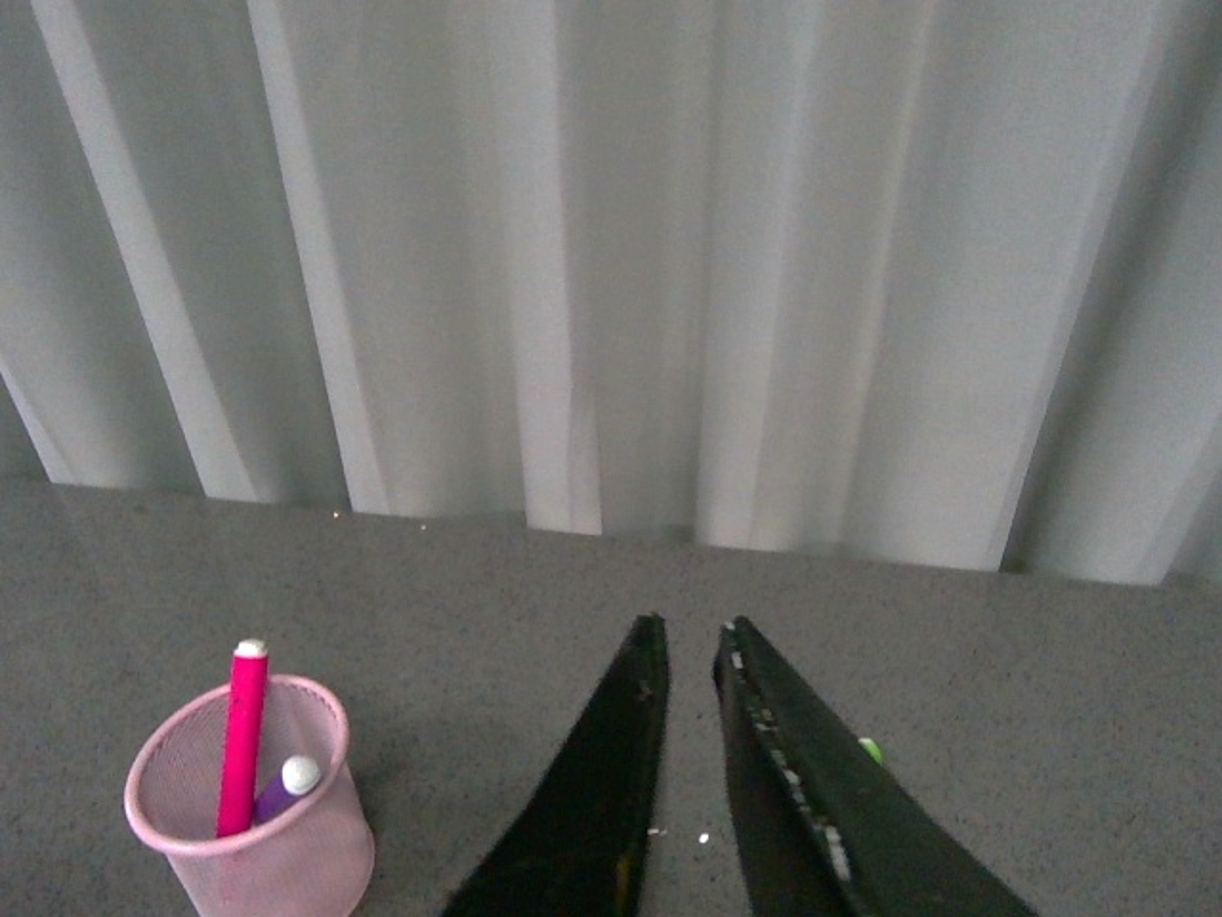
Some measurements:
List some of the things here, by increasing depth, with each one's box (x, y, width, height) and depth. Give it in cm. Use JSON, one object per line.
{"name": "purple marker", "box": [254, 755, 67, 70], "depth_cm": 28.5}
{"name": "pink mesh cup", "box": [124, 674, 250, 243], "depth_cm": 31.9}
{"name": "pink marker", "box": [216, 640, 51, 199], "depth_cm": 33.0}
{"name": "white curtain", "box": [0, 0, 1222, 583], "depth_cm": 49.7}

